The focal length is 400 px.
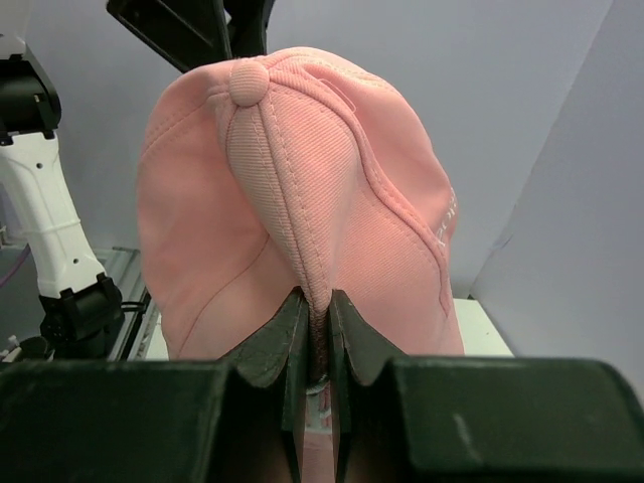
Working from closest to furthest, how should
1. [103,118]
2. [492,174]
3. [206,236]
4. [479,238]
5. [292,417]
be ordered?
[292,417] < [206,236] < [103,118] < [492,174] < [479,238]

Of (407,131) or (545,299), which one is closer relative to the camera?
(407,131)

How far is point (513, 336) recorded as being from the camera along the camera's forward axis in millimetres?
819

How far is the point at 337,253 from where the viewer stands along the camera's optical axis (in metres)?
0.141

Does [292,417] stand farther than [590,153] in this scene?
No

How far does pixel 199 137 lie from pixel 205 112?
1.2cm

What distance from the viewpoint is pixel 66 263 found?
48.2 cm

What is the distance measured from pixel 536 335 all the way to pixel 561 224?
0.217 meters

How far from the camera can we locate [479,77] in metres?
0.716

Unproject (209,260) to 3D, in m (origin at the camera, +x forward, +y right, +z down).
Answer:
(0.181, -0.050, 0.009)

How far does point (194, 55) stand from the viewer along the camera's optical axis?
0.794ft

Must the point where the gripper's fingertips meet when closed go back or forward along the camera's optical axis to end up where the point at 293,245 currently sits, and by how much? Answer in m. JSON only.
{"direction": "back", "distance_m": 0.021}

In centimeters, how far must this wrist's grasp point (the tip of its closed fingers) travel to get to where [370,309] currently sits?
2.4

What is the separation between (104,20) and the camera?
1.991 ft

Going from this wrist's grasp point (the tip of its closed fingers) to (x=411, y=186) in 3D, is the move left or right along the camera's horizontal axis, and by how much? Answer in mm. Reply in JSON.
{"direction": "right", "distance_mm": 44}

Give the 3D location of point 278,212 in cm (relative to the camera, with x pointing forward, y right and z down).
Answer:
(12.8, -1.3, -0.9)

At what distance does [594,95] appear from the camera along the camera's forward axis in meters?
0.692

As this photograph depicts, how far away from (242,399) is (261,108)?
4.17 inches

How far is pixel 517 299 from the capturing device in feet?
2.689

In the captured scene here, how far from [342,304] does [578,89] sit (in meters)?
0.828

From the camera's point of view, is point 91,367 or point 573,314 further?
point 573,314

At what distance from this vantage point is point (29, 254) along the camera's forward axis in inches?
28.90

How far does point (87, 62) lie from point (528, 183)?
0.858 m

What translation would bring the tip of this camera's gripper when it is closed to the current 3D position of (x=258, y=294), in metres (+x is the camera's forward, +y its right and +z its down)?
(0.015, -0.023, 0.004)

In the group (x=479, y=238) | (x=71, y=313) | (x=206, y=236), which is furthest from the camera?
(x=479, y=238)

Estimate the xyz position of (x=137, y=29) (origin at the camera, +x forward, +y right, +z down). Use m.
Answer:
(0.233, -0.108, -0.125)

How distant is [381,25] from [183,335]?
639 millimetres
